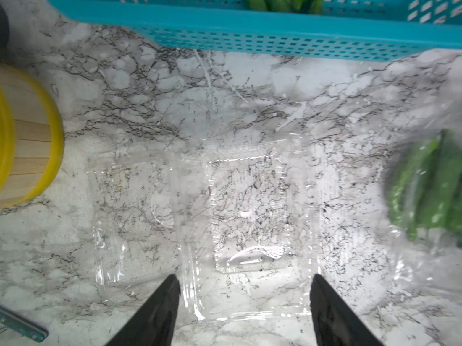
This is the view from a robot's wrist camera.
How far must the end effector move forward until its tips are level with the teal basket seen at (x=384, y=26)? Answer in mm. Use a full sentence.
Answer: Projected onto the approach axis, the distance from the fingertips to the teal basket seen at (x=384, y=26) comes to 96 millimeters.
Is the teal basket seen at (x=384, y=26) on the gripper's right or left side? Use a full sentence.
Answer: Relative to my fingers, the teal basket seen at (x=384, y=26) is on my right.
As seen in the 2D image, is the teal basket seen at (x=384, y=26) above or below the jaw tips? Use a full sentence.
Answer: The teal basket seen at (x=384, y=26) appears above the jaw tips in the 2D image.
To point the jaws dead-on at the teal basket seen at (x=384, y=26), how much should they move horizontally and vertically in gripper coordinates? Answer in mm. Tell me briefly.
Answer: Move 97 millimeters right and 109 millimeters up.
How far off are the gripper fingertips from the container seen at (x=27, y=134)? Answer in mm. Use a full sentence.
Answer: Measured from the fingertips, the container seen at (x=27, y=134) is 268 millimeters away.
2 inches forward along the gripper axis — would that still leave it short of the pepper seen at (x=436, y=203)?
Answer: yes
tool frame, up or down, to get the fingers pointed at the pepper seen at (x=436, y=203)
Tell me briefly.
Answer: Go down.
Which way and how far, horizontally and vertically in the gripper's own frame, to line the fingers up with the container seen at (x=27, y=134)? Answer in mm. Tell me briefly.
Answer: Move 225 millimeters left and 26 millimeters up.
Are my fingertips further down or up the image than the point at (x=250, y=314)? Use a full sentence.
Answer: The fingertips are further up in the image.
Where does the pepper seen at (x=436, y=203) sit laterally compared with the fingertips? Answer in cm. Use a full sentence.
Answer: Taken left-right from the claw, the pepper seen at (x=436, y=203) is located 20.8 centimeters right.
